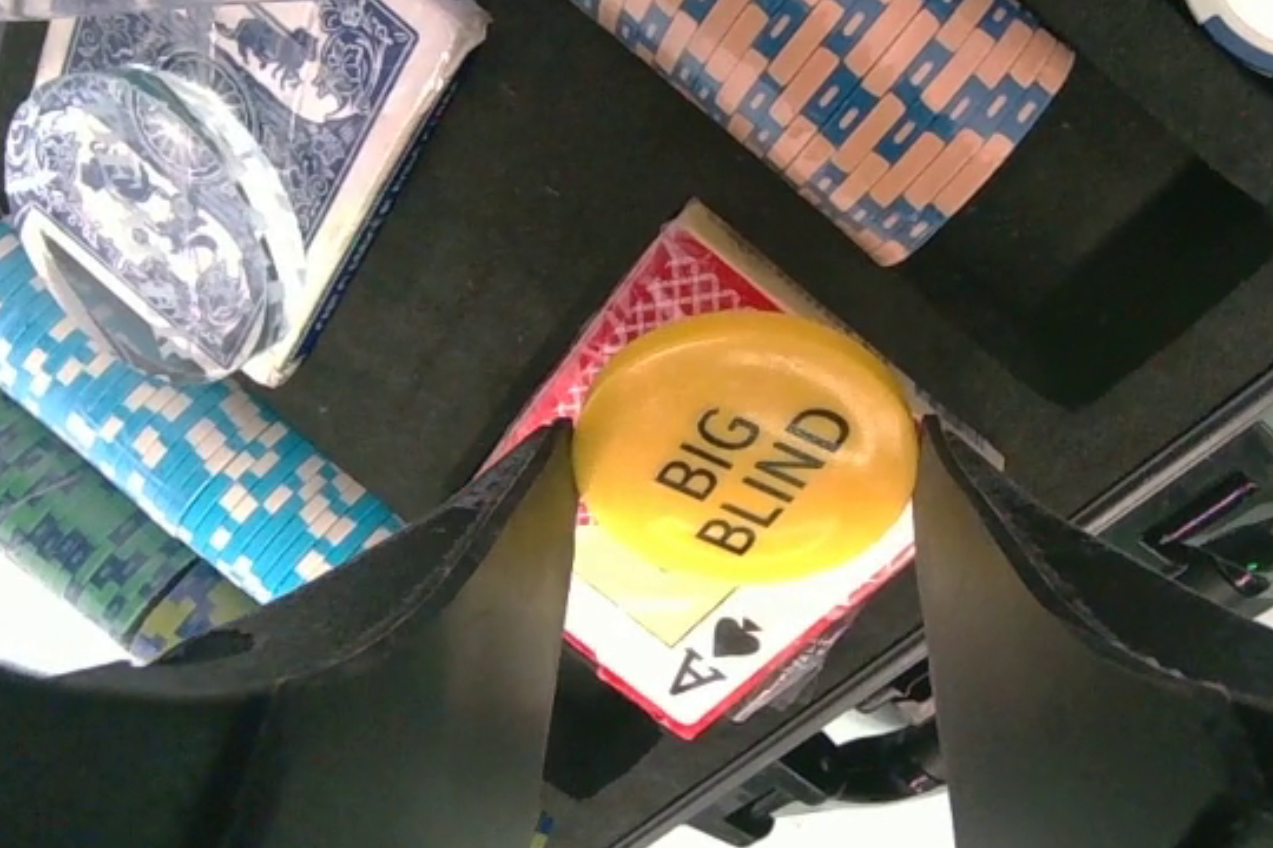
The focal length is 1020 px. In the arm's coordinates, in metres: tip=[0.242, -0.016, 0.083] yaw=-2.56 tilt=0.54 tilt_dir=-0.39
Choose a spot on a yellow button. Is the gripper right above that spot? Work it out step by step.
Yellow button: pixel (746, 446)
Where the gripper would land: (744, 452)
Offset right in the picture ≈ 0.002 m
Offset up in the picture ≈ 0.005 m
Picture right, in the arm's axes = (cos(yaw), sin(yaw)) = (cos(-2.56), sin(-2.56)) = (-0.836, -0.549)
Picture up, in the arm's axes = (-sin(yaw), cos(yaw)) = (0.549, -0.836)
Move = offset right × picture right + offset up × picture up = 0.002 × (-0.836, -0.549) + 0.005 × (0.549, -0.836) = (0.001, -0.005) m
Target = tip + move = (0.242, -0.016) + (0.001, -0.005) = (0.243, -0.021) m
Length of the move = √(0.001² + (-0.005)²) = 0.005 m
Lined up (within 0.02 m)? 0.005 < 0.02, so yes
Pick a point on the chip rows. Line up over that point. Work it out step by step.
Chip rows: pixel (797, 31)
Where the gripper would land: (744, 452)
Offset right in the picture ≈ 0.006 m
Offset up in the picture ≈ 0.060 m
Picture right, in the arm's axes = (cos(yaw), sin(yaw)) = (cos(-2.56), sin(-2.56)) = (-0.836, -0.549)
Picture up, in the arm's axes = (-sin(yaw), cos(yaw)) = (0.549, -0.836)
Move = offset right × picture right + offset up × picture up = 0.006 × (-0.836, -0.549) + 0.060 × (0.549, -0.836) = (0.028, -0.053) m
Target = tip + move = (0.242, -0.016) + (0.028, -0.053) = (0.270, -0.069) m
Length of the move = √(0.028² + (-0.053)²) = 0.060 m
Already lined up (within 0.02 m)? 0.060 ≥ 0.02, so no
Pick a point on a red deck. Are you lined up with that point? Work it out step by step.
Red deck: pixel (739, 644)
Where the gripper would land: (744, 452)
Offset right in the picture ≈ -0.006 m
Offset up in the picture ≈ -0.051 m
Picture right, in the arm's axes = (cos(yaw), sin(yaw)) = (cos(-2.56), sin(-2.56)) = (-0.836, -0.549)
Picture up, in the arm's axes = (-sin(yaw), cos(yaw)) = (0.549, -0.836)
Move = offset right × picture right + offset up × picture up = -0.006 × (-0.836, -0.549) + (-0.051) × (0.549, -0.836) = (-0.023, 0.046) m
Target = tip + move = (0.242, -0.016) + (-0.023, 0.046) = (0.219, 0.030) m
Length of the move = √((-0.023)² + 0.046²) = 0.051 m
Lined up (within 0.02 m)? 0.051 ≥ 0.02, so no
